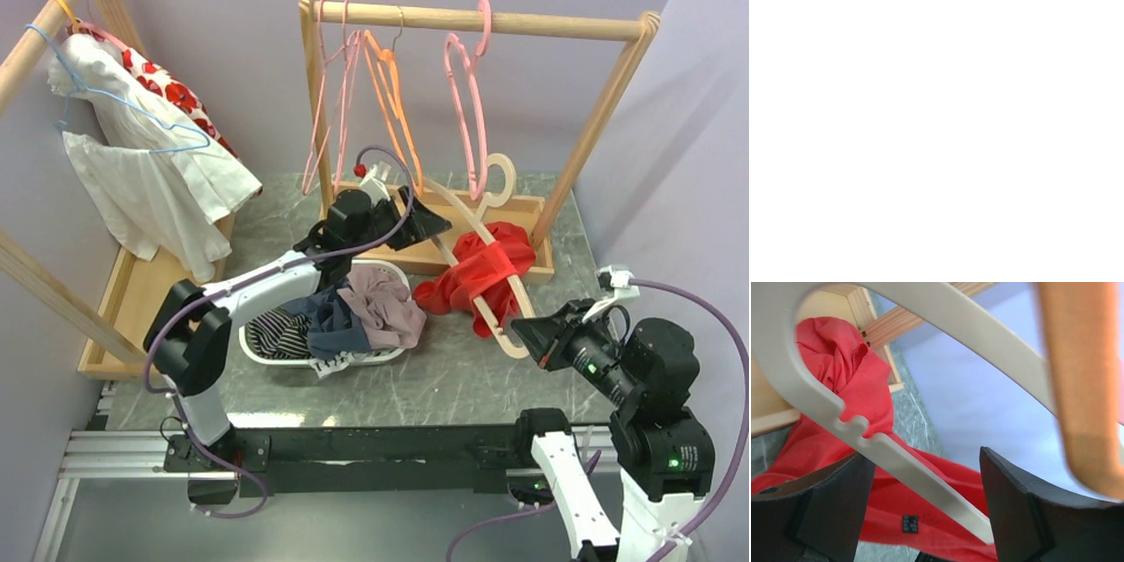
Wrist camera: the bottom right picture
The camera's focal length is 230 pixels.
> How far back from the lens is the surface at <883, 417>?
39cm.
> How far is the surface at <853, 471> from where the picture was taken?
Close to 11cm.
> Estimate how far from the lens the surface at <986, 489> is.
The depth is 13cm.
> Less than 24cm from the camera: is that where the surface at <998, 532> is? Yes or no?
yes
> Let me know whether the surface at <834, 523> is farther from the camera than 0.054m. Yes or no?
yes
